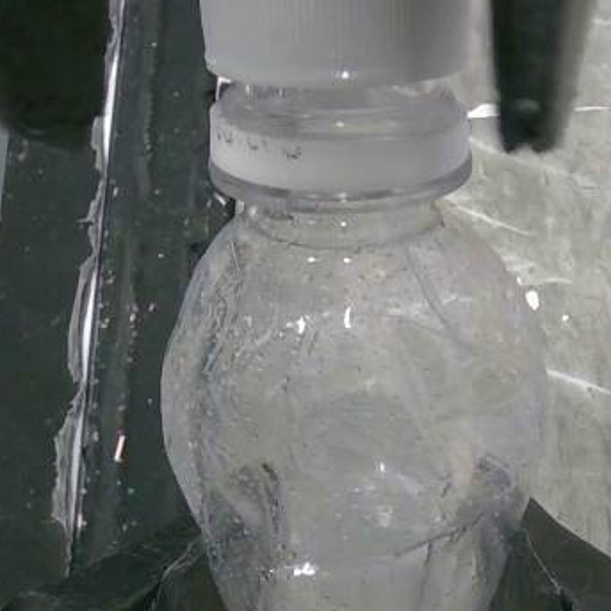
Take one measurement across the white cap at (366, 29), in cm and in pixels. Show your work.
Actual size: about 2.8 cm
Opposite edges: (203, 29), (469, 29)
Apparent size = 469 - 203 = 266 px
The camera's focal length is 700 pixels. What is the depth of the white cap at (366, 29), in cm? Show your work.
Distance from the camera = focal length * actual size / apparent size = 700 * 2.8 / 266 = 7.4 cm
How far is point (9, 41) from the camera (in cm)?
6.9
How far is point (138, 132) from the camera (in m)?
0.332
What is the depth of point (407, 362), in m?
0.085
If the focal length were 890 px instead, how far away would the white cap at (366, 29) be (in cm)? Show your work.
Distance from the camera = focal length * actual size / apparent size = 890 * 2.8 / 266 = 9.4 cm
